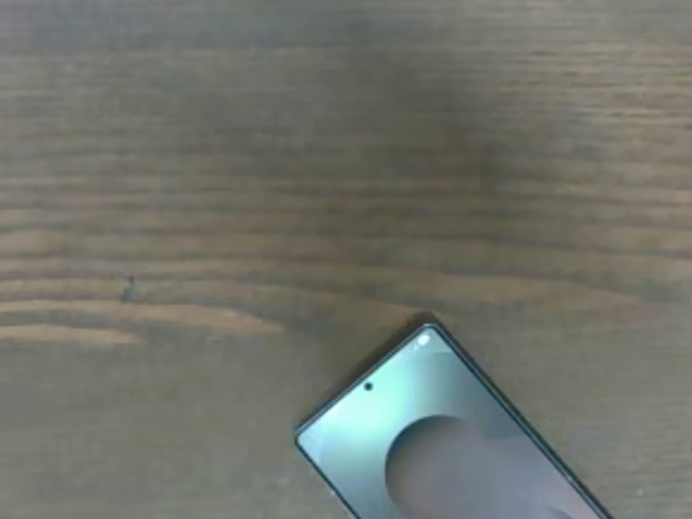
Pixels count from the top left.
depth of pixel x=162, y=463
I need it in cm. 33 cm
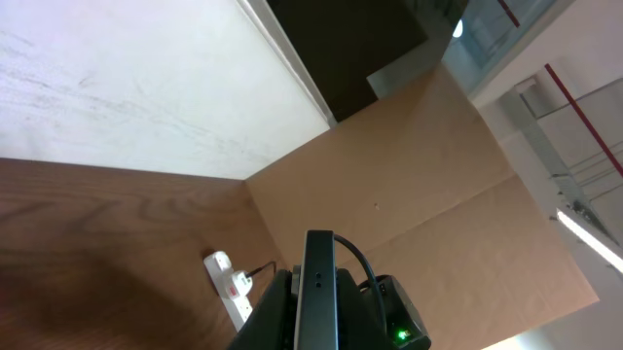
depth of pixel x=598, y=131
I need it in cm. 249 cm
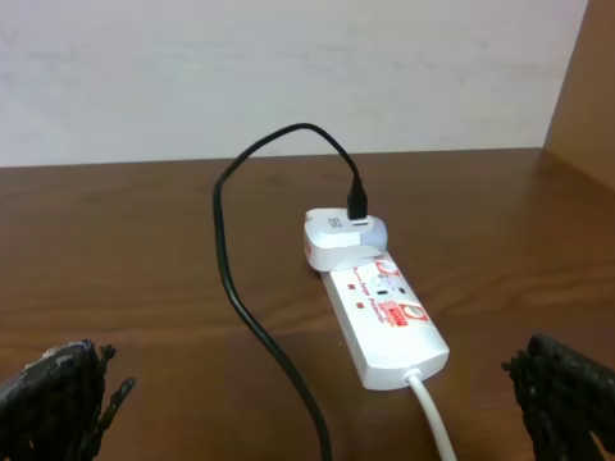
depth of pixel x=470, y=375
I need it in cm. 30 cm
